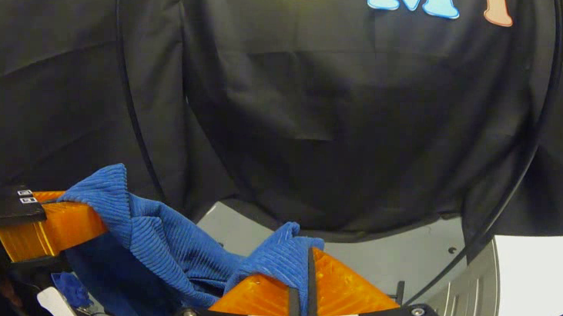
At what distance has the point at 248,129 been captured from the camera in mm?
1016

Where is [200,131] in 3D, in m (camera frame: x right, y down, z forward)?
(-0.389, -0.140, 1.135)

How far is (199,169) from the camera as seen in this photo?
4.073 ft

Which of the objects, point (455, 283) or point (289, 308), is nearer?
point (289, 308)

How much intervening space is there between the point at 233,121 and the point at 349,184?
57.9 cm

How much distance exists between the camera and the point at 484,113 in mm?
754

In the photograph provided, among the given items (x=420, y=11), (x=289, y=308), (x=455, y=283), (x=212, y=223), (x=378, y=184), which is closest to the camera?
(x=289, y=308)

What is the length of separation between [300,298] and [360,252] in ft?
3.77

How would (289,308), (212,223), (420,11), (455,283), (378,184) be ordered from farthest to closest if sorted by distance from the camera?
(212,223), (378,184), (420,11), (455,283), (289,308)

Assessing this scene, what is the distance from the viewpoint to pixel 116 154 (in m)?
1.00

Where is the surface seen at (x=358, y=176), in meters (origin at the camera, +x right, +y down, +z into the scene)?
(0.322, 0.092, 1.002)

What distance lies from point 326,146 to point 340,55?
0.40 m

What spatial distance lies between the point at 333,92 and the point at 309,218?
0.68m

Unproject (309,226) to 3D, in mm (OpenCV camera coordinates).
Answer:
(134, 393, 1195)

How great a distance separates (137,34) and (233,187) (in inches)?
37.52

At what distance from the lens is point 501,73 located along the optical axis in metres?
0.64

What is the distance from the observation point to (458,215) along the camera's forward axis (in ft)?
3.66

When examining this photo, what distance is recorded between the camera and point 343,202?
1.08 metres

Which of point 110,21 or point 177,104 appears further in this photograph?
point 177,104

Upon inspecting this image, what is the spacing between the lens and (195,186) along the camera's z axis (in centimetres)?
130.9

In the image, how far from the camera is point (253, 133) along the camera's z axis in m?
1.02

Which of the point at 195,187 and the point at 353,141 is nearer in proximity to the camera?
the point at 353,141

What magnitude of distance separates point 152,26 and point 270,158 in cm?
85.7
